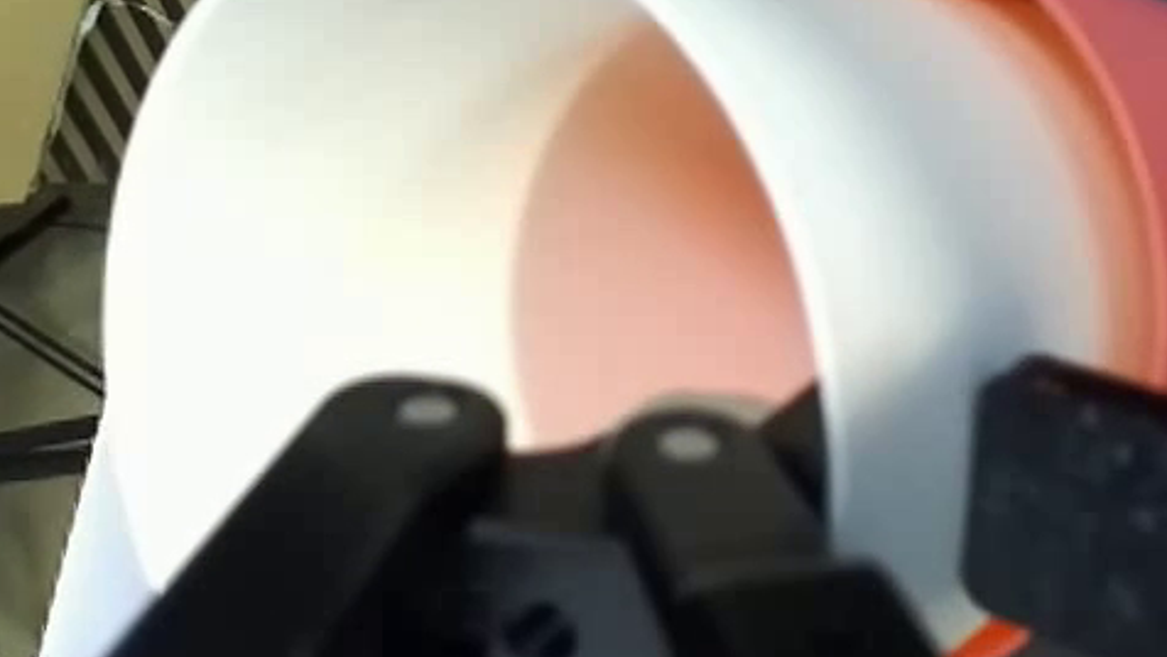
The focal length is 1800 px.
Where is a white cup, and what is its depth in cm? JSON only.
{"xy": [570, 155], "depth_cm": 22.0}
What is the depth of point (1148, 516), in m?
0.125
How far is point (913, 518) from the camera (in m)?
0.119
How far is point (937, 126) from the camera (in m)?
0.161
